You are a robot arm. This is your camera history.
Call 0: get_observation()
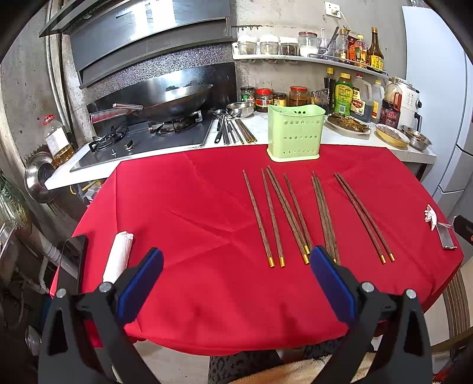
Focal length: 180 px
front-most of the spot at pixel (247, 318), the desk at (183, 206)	spot at pixel (247, 318)
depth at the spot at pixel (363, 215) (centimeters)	29.5
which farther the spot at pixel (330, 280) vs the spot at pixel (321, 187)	spot at pixel (321, 187)
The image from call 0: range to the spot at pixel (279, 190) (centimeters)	37.3
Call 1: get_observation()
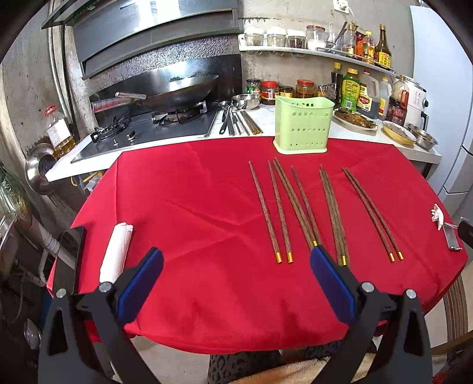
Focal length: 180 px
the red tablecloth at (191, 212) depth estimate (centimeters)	32.0
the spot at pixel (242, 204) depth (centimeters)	32.5
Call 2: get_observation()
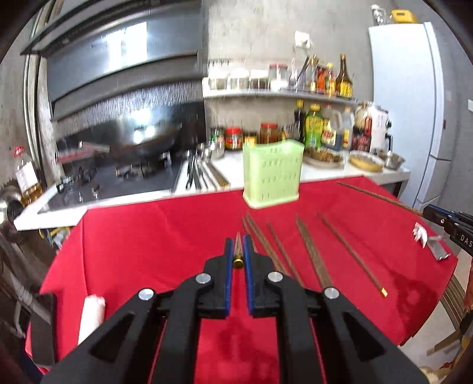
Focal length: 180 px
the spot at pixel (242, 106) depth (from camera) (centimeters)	80.2
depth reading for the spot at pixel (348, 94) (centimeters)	69.9
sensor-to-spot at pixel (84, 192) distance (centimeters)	54.5
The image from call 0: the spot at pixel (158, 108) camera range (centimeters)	52.1
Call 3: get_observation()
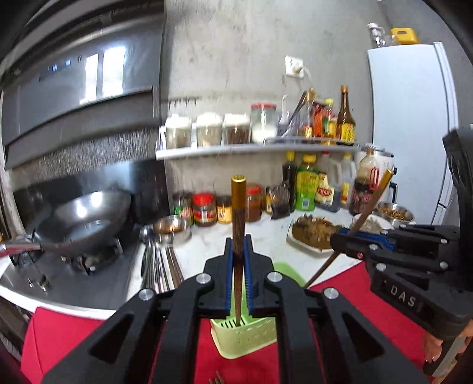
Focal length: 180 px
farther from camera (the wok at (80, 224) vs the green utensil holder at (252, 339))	wok
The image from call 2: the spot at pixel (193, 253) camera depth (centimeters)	31.6
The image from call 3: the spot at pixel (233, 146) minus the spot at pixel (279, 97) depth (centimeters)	-10.4
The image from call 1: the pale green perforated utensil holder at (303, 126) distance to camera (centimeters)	38.3
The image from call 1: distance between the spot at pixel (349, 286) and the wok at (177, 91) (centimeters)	62.3
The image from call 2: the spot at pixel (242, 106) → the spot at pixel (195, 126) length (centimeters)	24.5
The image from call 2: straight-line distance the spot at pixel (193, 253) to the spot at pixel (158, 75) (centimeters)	77.0
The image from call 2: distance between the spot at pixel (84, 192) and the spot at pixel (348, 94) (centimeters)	130.8
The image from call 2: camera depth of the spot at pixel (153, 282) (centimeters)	25.8
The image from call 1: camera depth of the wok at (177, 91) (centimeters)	49.2
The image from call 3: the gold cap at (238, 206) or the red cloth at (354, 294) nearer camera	gold cap
